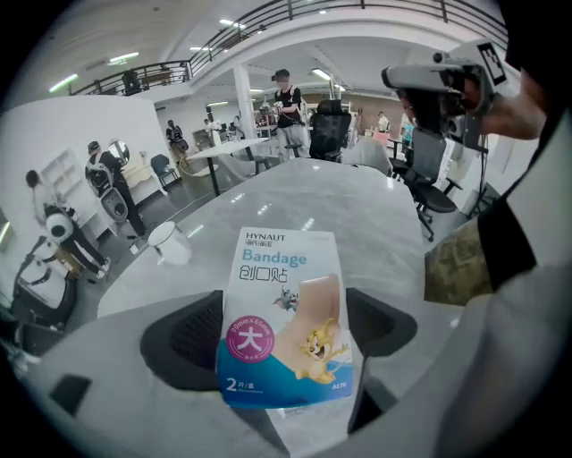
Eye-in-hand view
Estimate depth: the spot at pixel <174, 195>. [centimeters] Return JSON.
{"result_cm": 227.0}
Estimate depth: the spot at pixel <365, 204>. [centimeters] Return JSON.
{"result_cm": 41.0}
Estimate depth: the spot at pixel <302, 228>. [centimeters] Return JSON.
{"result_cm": 34.9}
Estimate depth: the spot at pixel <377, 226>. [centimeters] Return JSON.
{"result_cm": 33.5}
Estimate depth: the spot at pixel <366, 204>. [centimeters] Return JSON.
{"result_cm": 41.0}
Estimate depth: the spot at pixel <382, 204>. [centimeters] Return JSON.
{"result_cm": 40.6}
